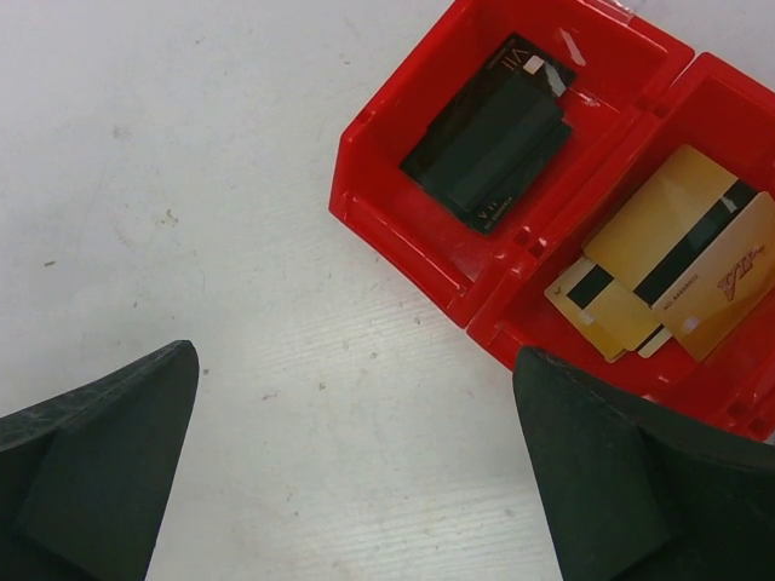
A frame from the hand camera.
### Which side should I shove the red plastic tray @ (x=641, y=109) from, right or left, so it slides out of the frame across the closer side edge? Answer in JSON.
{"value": "left"}

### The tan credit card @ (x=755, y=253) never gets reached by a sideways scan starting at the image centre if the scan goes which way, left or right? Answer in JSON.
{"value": "left"}

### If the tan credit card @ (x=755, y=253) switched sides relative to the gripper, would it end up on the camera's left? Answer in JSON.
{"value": "yes"}

